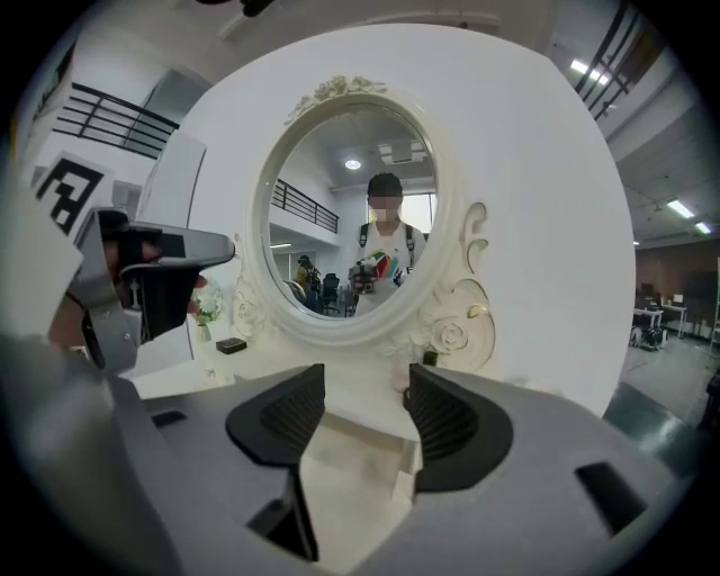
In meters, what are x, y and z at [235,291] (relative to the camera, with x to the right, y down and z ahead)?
(-0.381, 0.025, 0.442)

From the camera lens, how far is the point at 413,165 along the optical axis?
1.029ft

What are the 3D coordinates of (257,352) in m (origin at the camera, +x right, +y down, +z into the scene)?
(-0.273, 0.180, 0.382)

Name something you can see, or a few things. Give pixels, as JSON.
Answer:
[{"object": "open drawer", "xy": [359, 442]}]

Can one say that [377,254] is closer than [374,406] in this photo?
No

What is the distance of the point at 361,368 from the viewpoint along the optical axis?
0.326m

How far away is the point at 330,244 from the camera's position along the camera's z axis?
15.02 inches

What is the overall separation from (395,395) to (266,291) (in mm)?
366

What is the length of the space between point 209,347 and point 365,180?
1.981 feet

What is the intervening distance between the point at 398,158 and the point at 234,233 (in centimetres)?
49.9

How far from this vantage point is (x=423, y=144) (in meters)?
0.287

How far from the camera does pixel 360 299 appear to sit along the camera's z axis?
1.148 feet

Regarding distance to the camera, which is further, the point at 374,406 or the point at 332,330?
the point at 332,330

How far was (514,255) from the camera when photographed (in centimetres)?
23.9

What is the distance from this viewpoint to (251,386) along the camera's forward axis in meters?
0.070

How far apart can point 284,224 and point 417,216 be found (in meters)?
0.341

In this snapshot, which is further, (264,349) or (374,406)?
(264,349)

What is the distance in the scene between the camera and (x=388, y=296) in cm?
32.0
